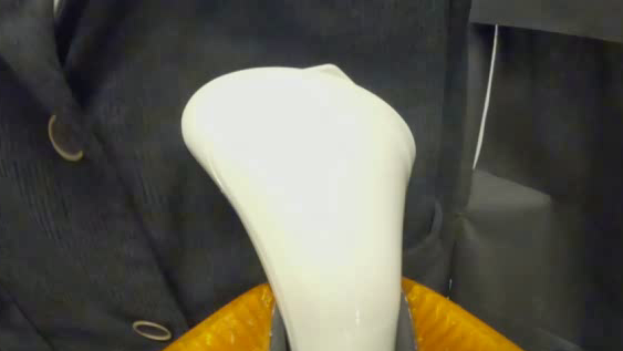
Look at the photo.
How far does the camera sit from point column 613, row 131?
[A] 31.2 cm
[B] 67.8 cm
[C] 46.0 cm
C
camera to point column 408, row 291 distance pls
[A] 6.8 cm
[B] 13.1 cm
B
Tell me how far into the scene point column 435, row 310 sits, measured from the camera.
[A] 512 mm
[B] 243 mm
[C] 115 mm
C
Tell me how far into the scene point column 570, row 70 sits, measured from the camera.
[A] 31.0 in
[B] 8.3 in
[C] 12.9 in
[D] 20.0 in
D
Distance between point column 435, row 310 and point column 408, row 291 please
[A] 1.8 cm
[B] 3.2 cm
A
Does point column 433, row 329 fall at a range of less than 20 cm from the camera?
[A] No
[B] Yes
B
